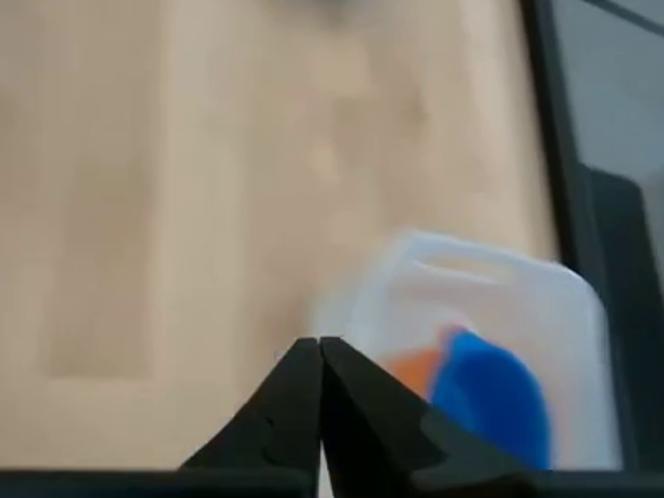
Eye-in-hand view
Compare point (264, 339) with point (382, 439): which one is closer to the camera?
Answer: Point (382, 439)
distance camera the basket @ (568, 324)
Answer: Around 299 millimeters
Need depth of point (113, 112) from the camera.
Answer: Around 270 millimeters
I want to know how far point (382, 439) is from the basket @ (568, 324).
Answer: Around 261 millimeters
